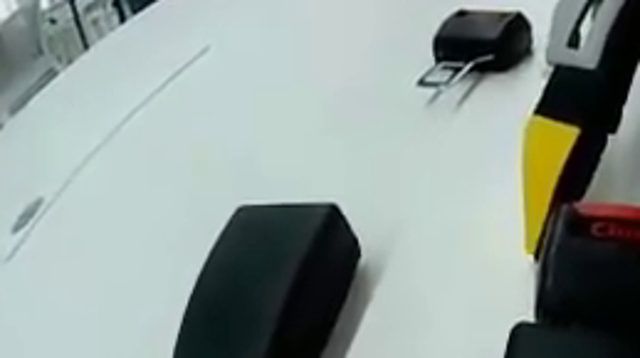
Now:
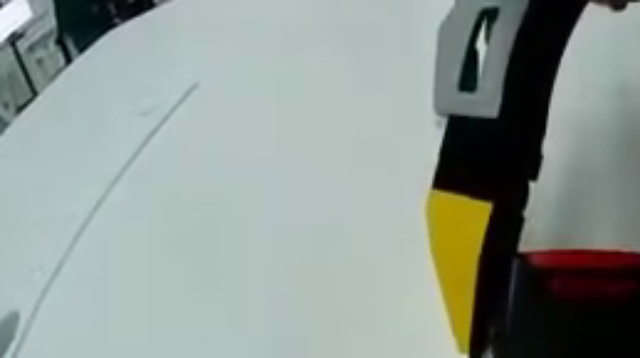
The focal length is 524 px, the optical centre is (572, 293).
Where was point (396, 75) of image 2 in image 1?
[341, 43]
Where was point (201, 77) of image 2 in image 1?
[214, 42]
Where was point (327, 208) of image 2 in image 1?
[256, 126]
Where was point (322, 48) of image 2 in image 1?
[303, 23]
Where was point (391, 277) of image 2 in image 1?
[272, 165]
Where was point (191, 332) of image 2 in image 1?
[151, 197]
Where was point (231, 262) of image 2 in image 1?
[188, 158]
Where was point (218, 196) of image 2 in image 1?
[196, 120]
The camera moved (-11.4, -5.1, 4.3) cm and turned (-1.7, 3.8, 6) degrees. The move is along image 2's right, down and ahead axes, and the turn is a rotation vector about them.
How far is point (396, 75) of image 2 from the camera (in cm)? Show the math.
Same point in image 1: (341, 43)
Lens distortion: too large to triangulate
Depth: about 27.8 cm
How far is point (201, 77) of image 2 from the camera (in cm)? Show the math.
Same point in image 1: (214, 42)
Lens distortion: too large to triangulate
Depth: about 32.0 cm
